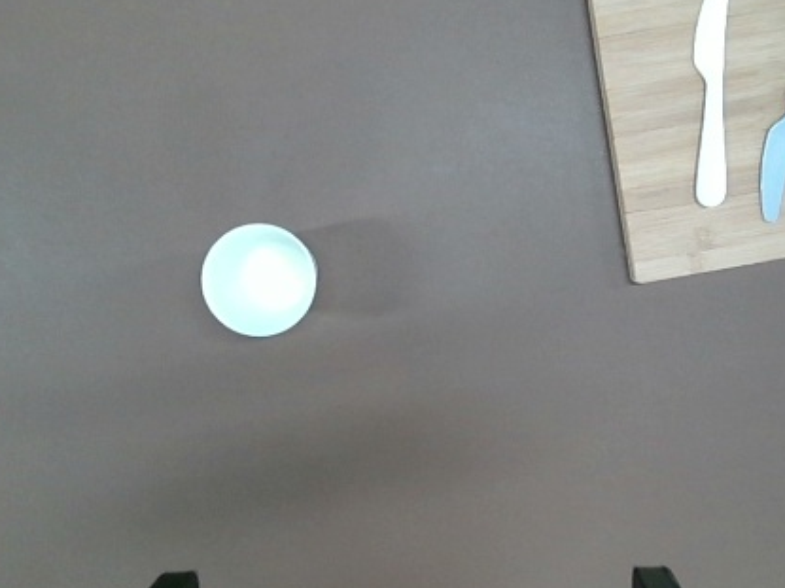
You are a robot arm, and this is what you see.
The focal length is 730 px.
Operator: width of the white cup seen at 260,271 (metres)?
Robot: 0.080 m
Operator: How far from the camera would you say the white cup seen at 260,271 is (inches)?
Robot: 20.3 in
